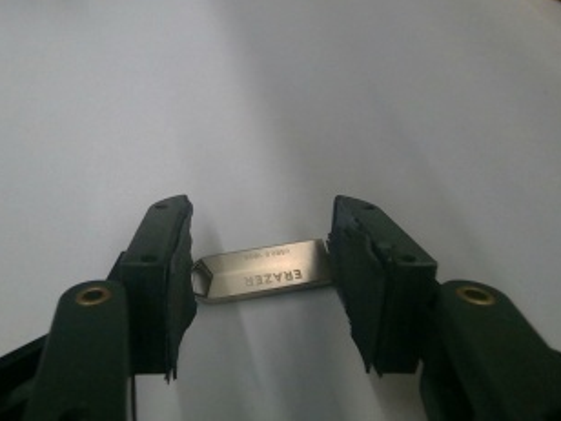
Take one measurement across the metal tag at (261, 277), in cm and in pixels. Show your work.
Real size ≈ 1.3 cm
Endpoints: (257, 248), (264, 294)
Size in the image = √((264 - 257)² + (294 - 248)²) = 47 px
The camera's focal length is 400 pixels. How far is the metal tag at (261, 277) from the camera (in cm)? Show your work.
Depth = focal length × real size / size in the image = 400 × 1.3 / 47 = 11.1 cm
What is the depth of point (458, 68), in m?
0.151
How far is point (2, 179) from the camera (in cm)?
12.6
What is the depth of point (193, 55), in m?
0.155
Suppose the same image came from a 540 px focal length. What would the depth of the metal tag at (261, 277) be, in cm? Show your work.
Depth = focal length × real size / size in the image = 540 × 1.3 / 47 = 14.9 cm
